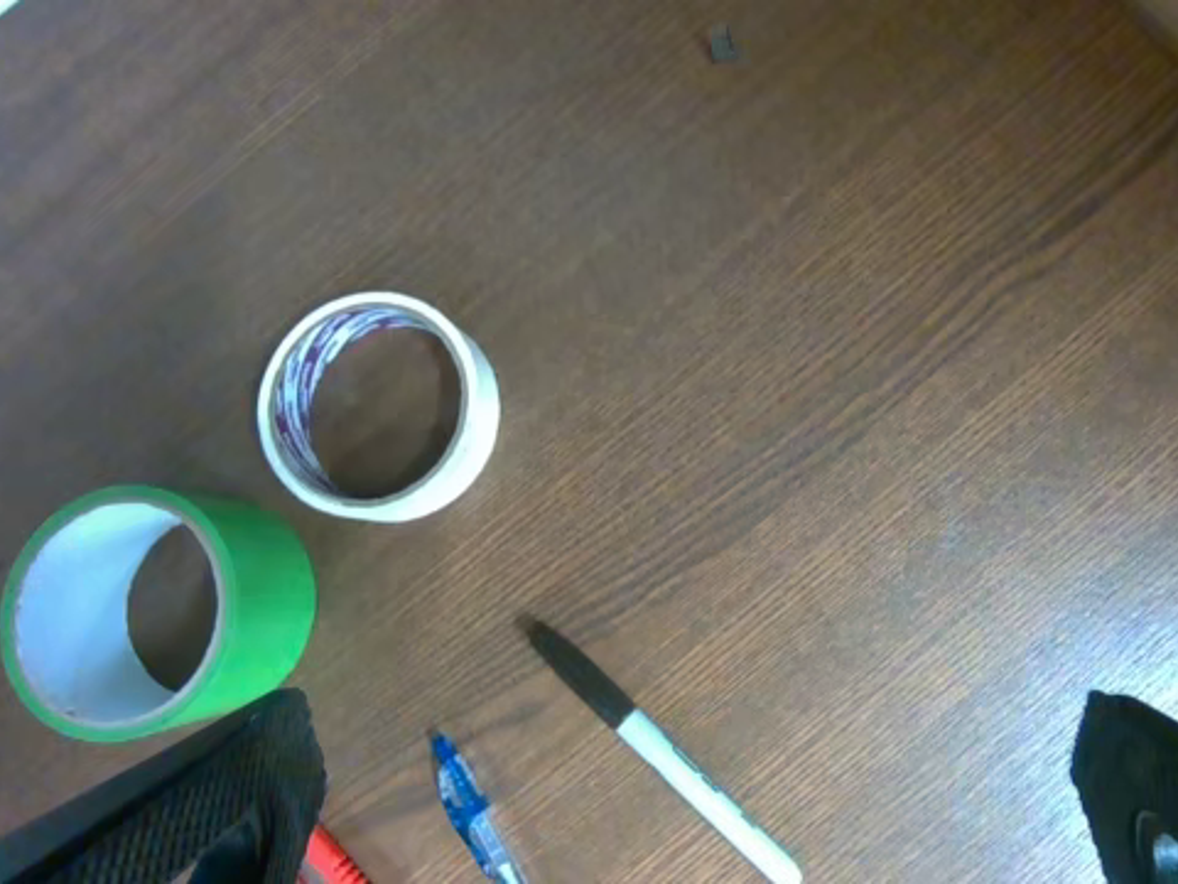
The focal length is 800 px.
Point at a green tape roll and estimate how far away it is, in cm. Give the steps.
Location: (87, 688)
Edges: (157, 489), (157, 730)
Apparent span = 730 - 489 = 241 px
True span ~ 8.3 cm
Depth = focal length * true span / apparent span = 800 * 8.3 / 241 = 27.6 cm
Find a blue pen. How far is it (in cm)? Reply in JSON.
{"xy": [462, 801], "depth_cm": 30.0}
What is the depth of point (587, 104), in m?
0.350
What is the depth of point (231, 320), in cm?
34.8
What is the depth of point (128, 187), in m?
0.363
